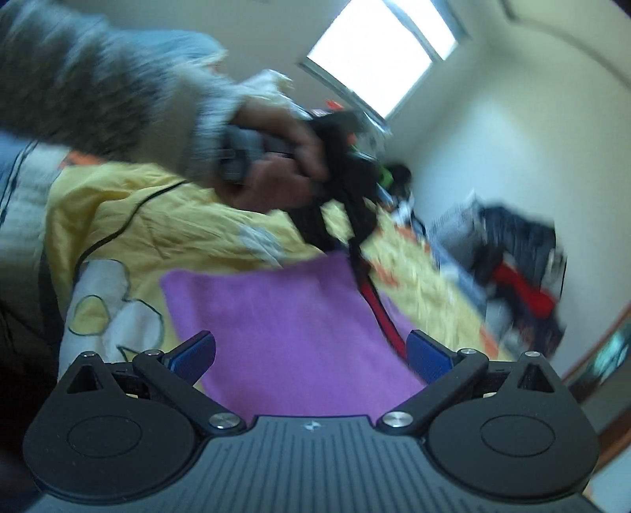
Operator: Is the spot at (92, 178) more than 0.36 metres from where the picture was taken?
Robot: no
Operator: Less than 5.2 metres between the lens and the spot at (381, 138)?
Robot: yes
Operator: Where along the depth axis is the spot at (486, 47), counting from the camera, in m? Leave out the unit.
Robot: 2.20
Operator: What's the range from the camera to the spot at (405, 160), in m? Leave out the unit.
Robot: 2.93
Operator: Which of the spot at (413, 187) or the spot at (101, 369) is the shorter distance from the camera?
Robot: spot at (101, 369)
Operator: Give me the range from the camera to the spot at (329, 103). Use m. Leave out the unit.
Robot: 1.51
